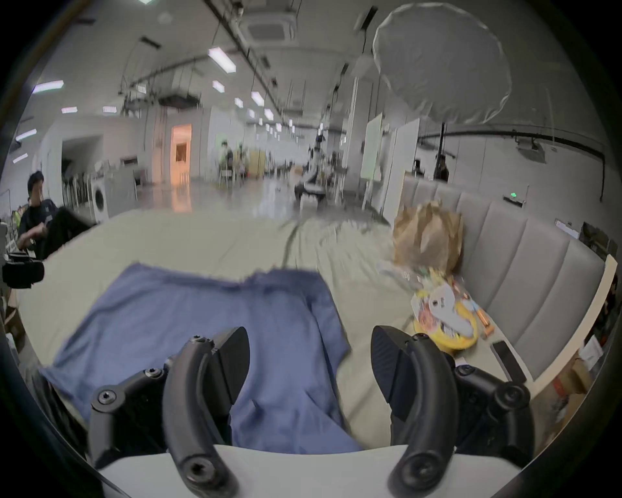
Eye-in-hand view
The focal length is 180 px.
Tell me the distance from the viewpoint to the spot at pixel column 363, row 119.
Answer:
It's 4.81 metres away.
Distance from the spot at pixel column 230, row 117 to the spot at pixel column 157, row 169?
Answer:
Best guess: 3.43 metres.
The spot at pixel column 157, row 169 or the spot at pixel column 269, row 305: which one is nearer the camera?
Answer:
The spot at pixel column 269, row 305, it seems.
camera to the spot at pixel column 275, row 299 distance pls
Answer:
Somewhere near 0.41 metres.
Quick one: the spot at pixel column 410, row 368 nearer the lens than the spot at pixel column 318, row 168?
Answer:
yes
